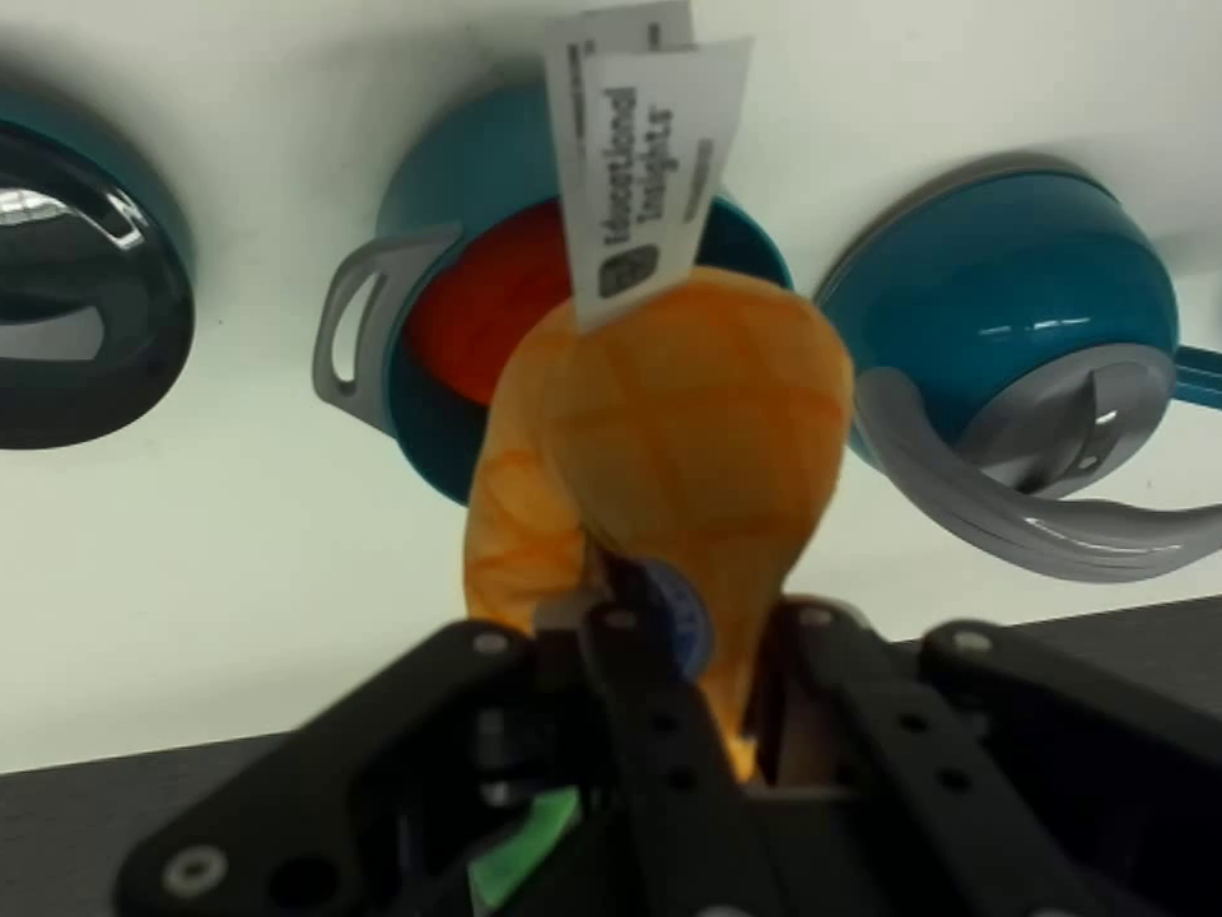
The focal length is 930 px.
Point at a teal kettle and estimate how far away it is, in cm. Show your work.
Location: (996, 301)
Edges: (940, 523), (1171, 289)
Apparent size = sqrt((1171 - 940)**2 + (523 - 289)**2) = 329 px
Physical size ~ 10.7 cm
Distance = focal length * physical size / apparent size = 930 * 10.7 / 329 = 30.2 cm
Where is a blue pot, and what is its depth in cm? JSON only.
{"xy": [475, 173], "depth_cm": 23.3}
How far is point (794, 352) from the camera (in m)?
0.15
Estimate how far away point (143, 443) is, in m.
0.35
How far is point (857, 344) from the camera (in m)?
0.33
